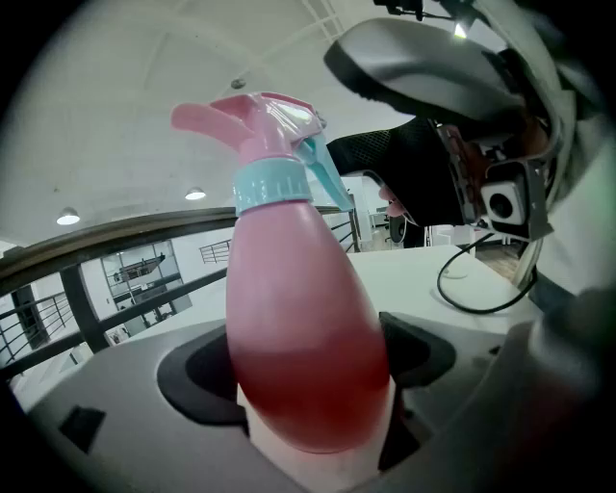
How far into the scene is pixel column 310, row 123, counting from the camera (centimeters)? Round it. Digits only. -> 8
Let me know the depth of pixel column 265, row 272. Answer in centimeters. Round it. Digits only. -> 5
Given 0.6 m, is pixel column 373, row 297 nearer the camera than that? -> Yes.
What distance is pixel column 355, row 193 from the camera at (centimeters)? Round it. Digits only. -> 426
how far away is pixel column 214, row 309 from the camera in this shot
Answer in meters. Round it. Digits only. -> 0.35
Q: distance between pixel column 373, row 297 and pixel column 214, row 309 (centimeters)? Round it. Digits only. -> 42
